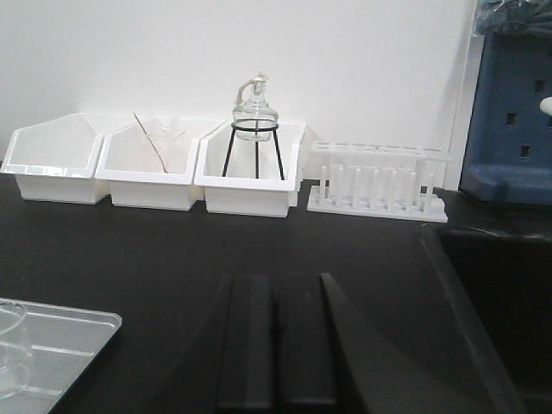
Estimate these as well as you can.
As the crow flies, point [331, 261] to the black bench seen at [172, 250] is 204 millimeters.
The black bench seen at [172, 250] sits 554 millimeters from the camera.
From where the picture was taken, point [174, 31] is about 797 millimeters away.
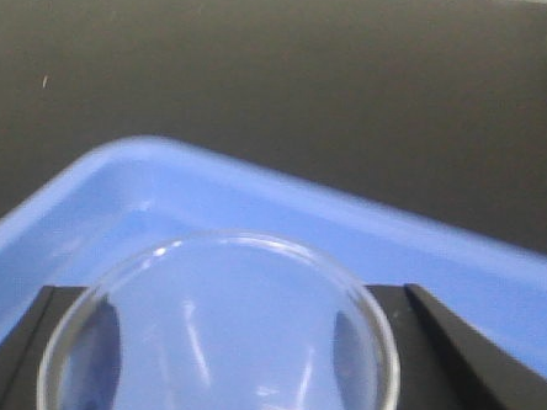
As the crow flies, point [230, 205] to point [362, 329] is 201 millimeters.
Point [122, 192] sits 319 millimeters from the camera.
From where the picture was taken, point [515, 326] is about 256 millimeters away.
